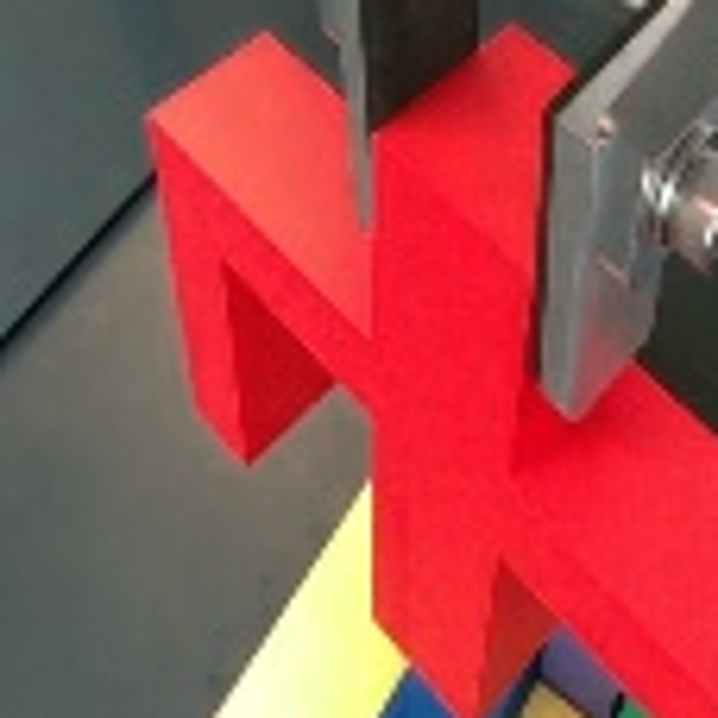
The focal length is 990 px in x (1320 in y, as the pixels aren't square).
**Question:** What distance is the spot at pixel (607, 551) from the camera at?
[A] 14.3 cm
[B] 4.8 cm
[C] 8.2 cm
[D] 24.7 cm
**Answer:** [A] 14.3 cm

**Question:** Estimate, in the real 3D scene, the distance from the spot at pixel (607, 551) to the spot at pixel (702, 450).
[A] 2.3 cm
[B] 0.3 cm
[C] 1.2 cm
[D] 0.6 cm
**Answer:** [A] 2.3 cm

**Question:** Depth estimate for the spot at pixel (66, 78), please.
[A] 122.3 cm
[B] 57.6 cm
**Answer:** [B] 57.6 cm

**Question:** What's the camera's distance to the spot at pixel (702, 450)?
[A] 31.4 cm
[B] 15.2 cm
**Answer:** [B] 15.2 cm

**Question:** Verify: the spot at pixel (324, 595) has smaller depth from the camera than the spot at pixel (456, 103).
[A] No
[B] Yes
**Answer:** [A] No

**Question:** The spot at pixel (255, 651): less than 20 cm from camera?
[A] No
[B] Yes
**Answer:** [A] No

**Question:** dist the spot at pixel (299, 670) to the spot at pixel (324, 595)?
**Answer:** 2.7 cm

**Question:** Camera-to-spot at pixel (299, 670) range?
[A] 20.2 cm
[B] 38.9 cm
**Answer:** [B] 38.9 cm

